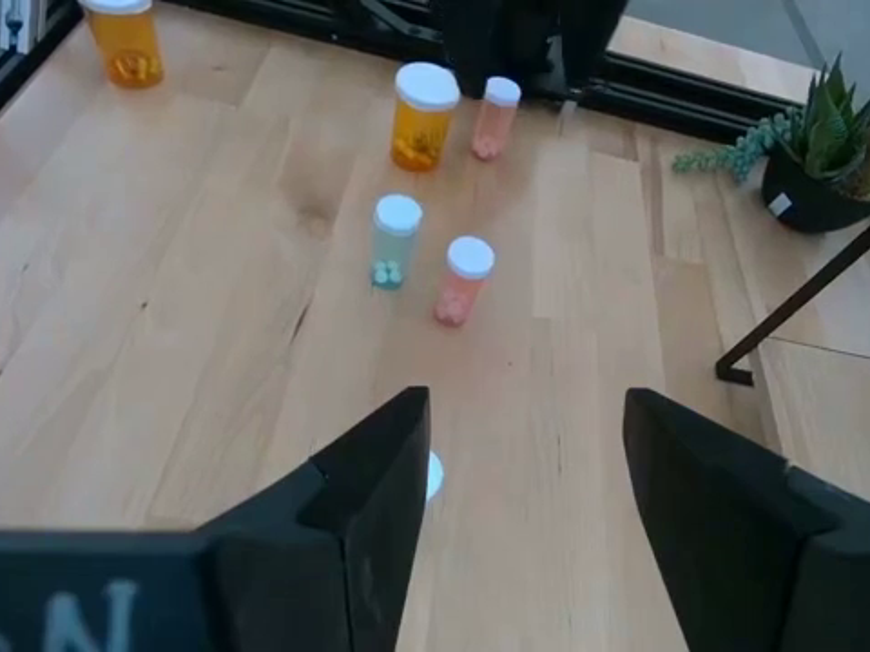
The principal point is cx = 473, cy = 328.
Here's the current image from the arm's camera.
xyz of the small bottle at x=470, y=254 relative to the camera, in inches, axes x right, y down, z forward. (-0.1, -1.5, 13.1)
